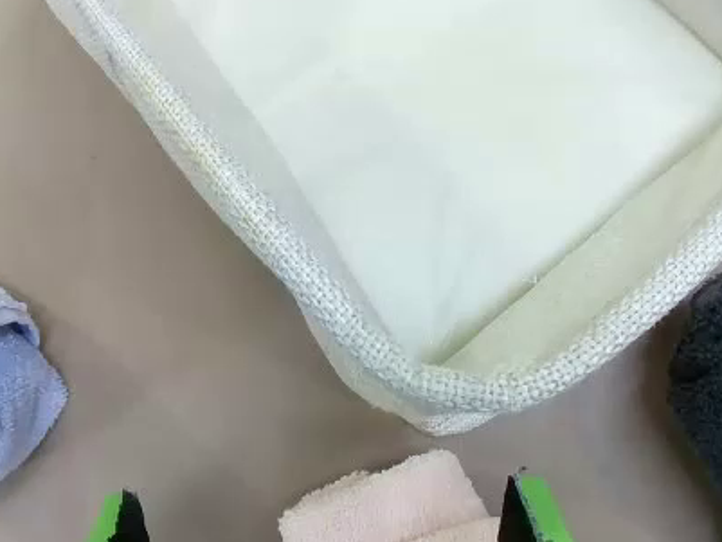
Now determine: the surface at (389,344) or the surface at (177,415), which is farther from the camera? The surface at (177,415).
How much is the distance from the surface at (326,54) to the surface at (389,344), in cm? 18.6 centimetres.
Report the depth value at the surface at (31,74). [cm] 28.0 centimetres.
